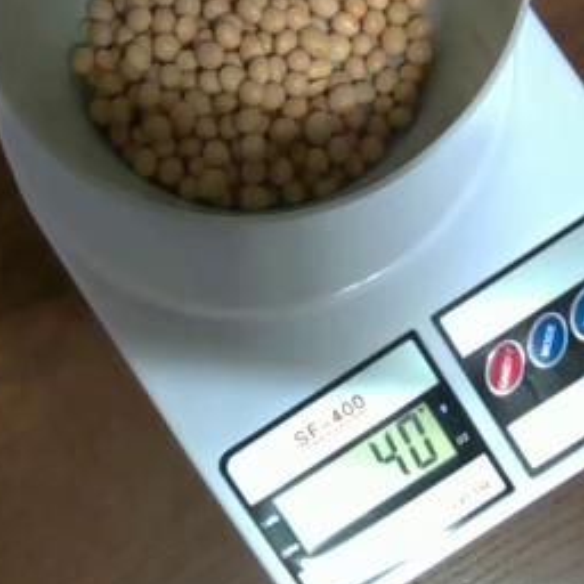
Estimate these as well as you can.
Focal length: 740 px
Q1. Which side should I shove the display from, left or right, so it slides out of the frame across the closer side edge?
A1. left

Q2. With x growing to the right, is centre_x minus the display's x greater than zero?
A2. no

